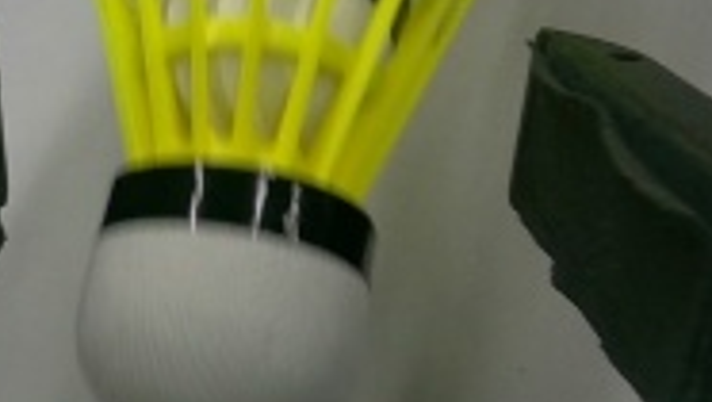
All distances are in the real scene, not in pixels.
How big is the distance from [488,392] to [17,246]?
88 mm

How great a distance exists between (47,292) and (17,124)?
0.041m

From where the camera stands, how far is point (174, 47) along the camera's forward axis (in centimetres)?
8.4

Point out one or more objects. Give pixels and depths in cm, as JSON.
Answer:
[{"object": "white cork", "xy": [227, 338], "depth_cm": 8.1}]

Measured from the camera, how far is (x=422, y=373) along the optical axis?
0.142 meters

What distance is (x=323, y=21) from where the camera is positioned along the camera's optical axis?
3.60 inches

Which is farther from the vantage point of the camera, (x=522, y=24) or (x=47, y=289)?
(x=522, y=24)

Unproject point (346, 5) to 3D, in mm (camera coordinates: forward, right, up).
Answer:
(94, -1, 22)

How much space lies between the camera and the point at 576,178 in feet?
0.321

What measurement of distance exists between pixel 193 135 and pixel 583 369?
0.086 meters

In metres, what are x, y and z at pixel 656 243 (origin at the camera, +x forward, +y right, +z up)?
(0.086, 0.028, -0.004)

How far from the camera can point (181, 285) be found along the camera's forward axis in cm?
8.1

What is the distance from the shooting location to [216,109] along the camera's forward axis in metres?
0.083

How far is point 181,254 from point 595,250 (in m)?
0.045

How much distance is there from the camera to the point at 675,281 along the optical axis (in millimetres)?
84

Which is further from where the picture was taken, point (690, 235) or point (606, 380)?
point (606, 380)

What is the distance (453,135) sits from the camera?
0.164 meters

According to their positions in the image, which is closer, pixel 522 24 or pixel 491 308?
pixel 491 308
